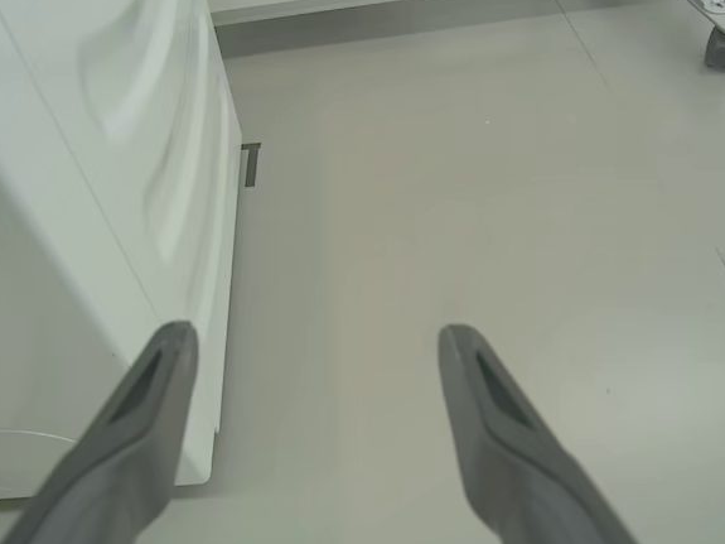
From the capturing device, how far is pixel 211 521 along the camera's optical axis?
45.3 centimetres

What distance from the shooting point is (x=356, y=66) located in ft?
2.91

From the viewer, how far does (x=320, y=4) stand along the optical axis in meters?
0.84

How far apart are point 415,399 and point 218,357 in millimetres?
174

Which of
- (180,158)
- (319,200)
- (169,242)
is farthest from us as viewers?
(319,200)

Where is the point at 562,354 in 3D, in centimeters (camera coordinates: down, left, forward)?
(7.0, -17.0, 54.7)

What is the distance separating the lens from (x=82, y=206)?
303mm

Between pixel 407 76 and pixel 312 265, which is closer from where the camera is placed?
pixel 312 265

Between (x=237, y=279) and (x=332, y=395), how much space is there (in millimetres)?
175

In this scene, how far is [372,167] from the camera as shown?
73.8 centimetres

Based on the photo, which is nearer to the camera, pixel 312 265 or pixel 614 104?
pixel 312 265

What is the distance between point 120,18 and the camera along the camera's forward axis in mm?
405

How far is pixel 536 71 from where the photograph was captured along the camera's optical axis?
0.84m

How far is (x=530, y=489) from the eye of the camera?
3.16 inches

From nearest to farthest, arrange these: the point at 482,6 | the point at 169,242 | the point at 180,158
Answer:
1. the point at 169,242
2. the point at 180,158
3. the point at 482,6

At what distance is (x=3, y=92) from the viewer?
244 mm

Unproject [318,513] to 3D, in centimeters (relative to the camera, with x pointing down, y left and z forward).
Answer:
(18.2, 3.3, 45.6)

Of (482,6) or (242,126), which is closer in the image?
(242,126)

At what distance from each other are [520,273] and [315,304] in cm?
19.6

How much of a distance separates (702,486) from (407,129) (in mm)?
497

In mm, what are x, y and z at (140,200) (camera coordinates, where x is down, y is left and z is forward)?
(-47, 144, 396)

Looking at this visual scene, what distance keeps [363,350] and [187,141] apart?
0.785ft

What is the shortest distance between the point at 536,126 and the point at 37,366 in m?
0.62
